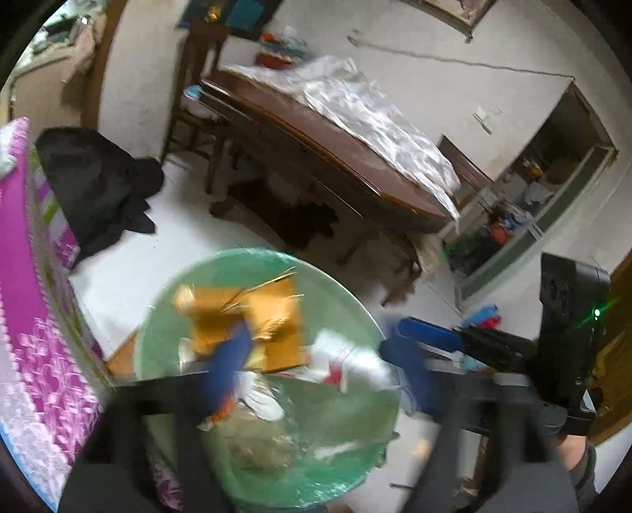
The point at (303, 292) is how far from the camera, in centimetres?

27.7

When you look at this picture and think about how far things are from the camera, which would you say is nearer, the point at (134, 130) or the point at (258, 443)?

point at (258, 443)

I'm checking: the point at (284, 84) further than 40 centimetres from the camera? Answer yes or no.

yes

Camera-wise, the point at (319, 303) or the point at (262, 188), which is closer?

point at (319, 303)

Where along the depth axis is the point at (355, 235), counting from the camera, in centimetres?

169.3

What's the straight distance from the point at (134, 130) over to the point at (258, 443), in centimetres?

159.0

